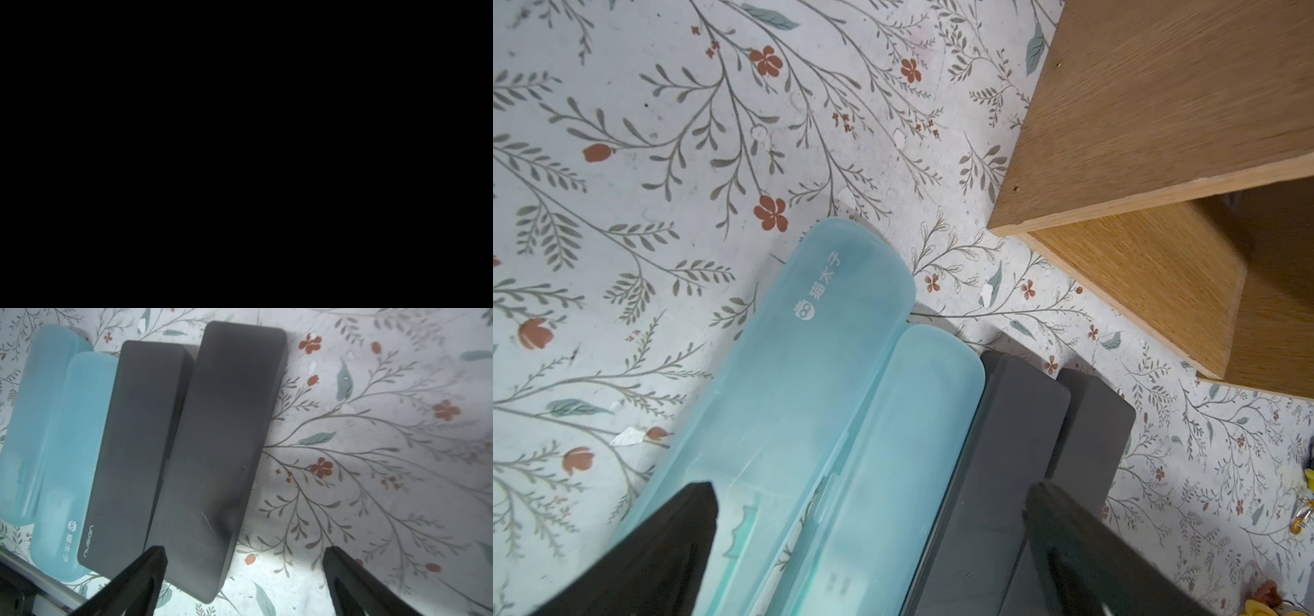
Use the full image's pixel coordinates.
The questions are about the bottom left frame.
what move, relative to the hand itself, reaches the outer black pencil case at x=221, y=446
A: left by 1.9 cm, then up by 3.7 cm, then forward by 6.1 cm
B: left by 1.9 cm, then down by 3.7 cm, then forward by 6.1 cm
=> A: left by 1.9 cm, then up by 3.7 cm, then forward by 6.1 cm
